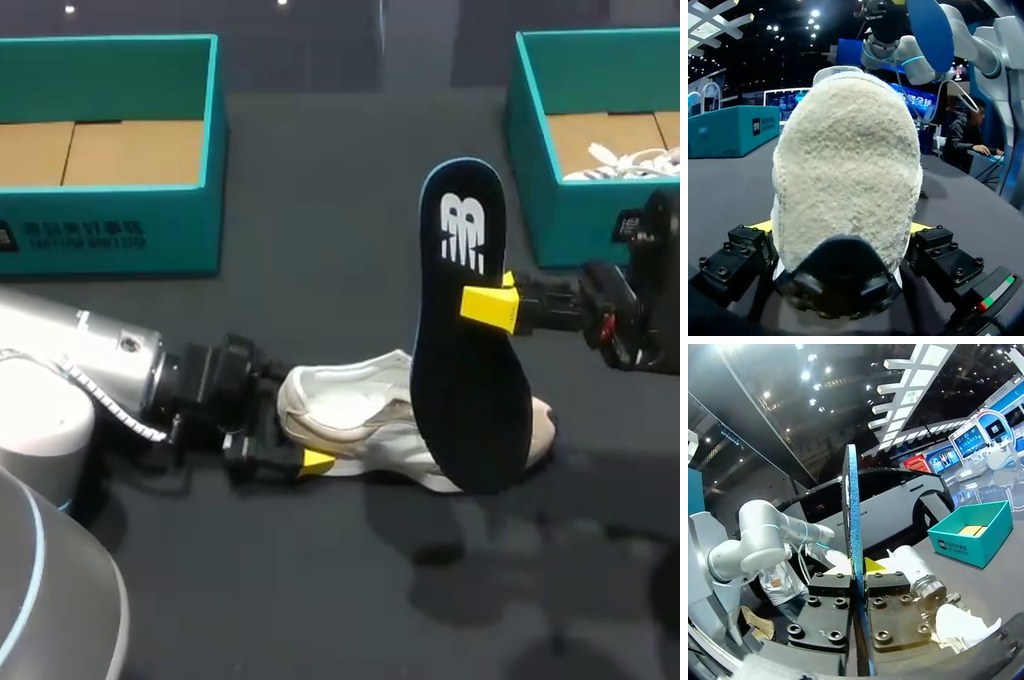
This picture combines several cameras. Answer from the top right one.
Prompt: Give the depth of the shoe seen at 848,182 relative to the camera. In centimeters, please. Digits only.
Response: 4.4

Prompt: Give the depth of the surface at 958,104 relative to the camera. In centimeters, please. Digits only.
Response: 301.9

Prompt: Give the depth of the surface at 915,98 relative to the camera. In centimeters, please. Digits only.
Response: 250.4

Prompt: Give the depth of the surface at 741,149 relative to the camera. In centimeters, please. Digits only.
Response: 30.1

Prompt: Give the depth of the surface at 754,136 relative to the camera. In centimeters, please. Digits only.
Response: 37.2

